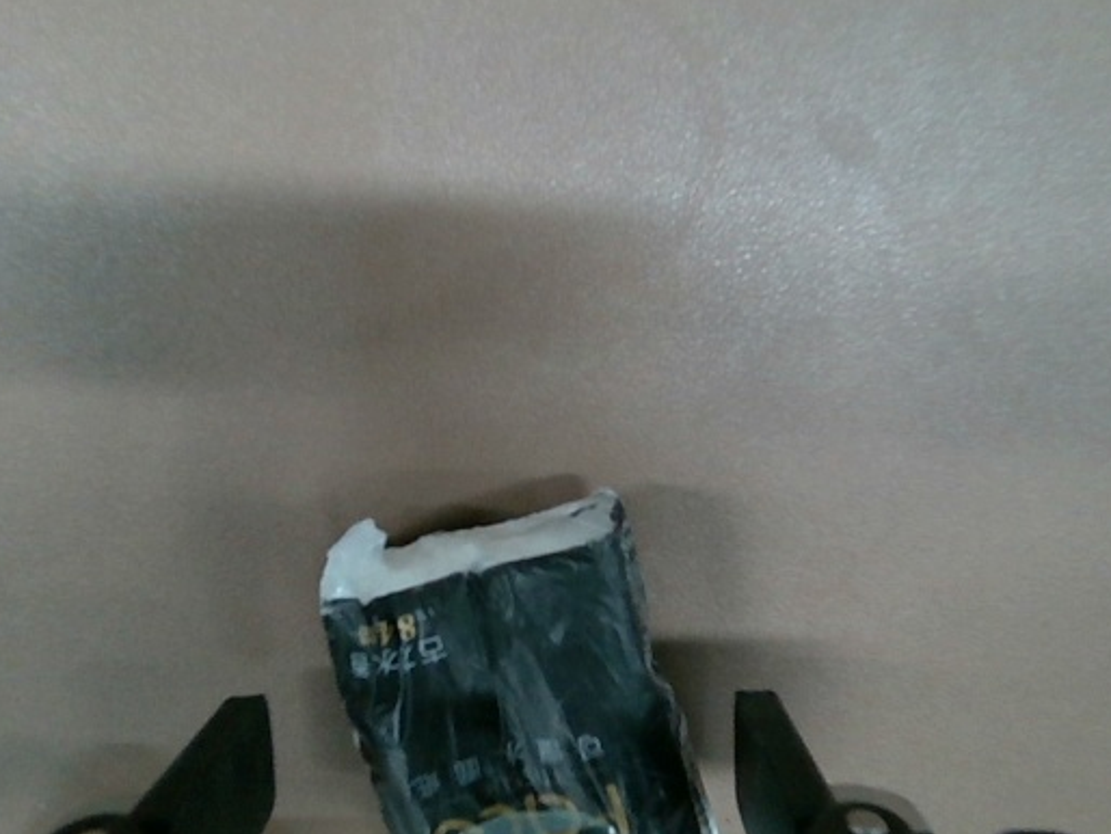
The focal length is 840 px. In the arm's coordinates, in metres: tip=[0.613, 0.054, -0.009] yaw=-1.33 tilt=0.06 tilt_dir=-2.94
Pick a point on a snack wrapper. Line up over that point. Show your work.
Snack wrapper: pixel (511, 742)
Spot straight below the gripper: (503, 713)
Offset right in the picture ≈ 0.004 m
Offset up in the picture ≈ 0.016 m (as if seen from straight overhead; perspective puts the point's pixel below the landing spot)
Picture right, in the arm's axes = (cos(yaw), sin(yaw)) = (cos(-1.33), sin(-1.33)) = (0.238, -0.971)
Picture up, in the arm's axes = (-sin(yaw), cos(yaw)) = (0.971, 0.238)
Move = offset right * picture right + offset up * picture up = 0.004 * (0.238, -0.971) + 0.016 * (0.971, 0.238) = (0.016, 0.000) m
Goal = tip + move = (0.613, 0.054) + (0.016, 0.000) = (0.629, 0.054) m
Length of the move = sqrt(0.016^2 + 0.000^2) = 0.016 m
Lined up already (within 0.02 m)? 0.016 < 0.02, so yes
